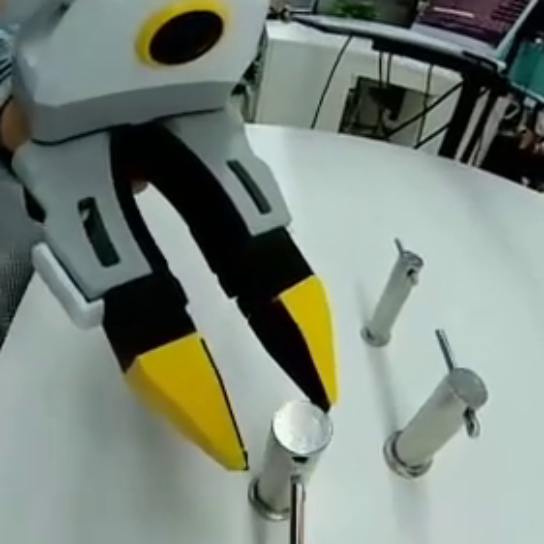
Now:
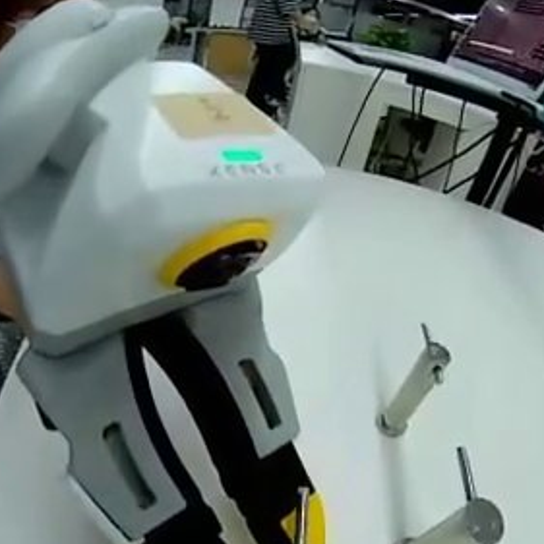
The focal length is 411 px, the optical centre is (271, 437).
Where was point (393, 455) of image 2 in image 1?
[380, 363]
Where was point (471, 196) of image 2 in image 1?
[443, 151]
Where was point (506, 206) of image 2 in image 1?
[481, 165]
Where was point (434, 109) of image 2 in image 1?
[402, 76]
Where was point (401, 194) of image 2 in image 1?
[372, 148]
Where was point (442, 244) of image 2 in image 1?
[413, 191]
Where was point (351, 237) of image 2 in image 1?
[326, 186]
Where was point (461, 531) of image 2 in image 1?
[448, 399]
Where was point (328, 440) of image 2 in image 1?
hidden
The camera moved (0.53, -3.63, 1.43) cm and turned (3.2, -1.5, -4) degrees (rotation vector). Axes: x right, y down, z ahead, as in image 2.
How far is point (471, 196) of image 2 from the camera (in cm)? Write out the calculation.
Match in image 1: (443, 151)
Lens distortion: too large to triangulate
Depth by eye ≈ 61.8 cm
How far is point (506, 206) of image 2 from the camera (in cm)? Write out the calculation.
Match in image 1: (481, 165)
Lens distortion: too large to triangulate
Depth by eye ≈ 165.7 cm
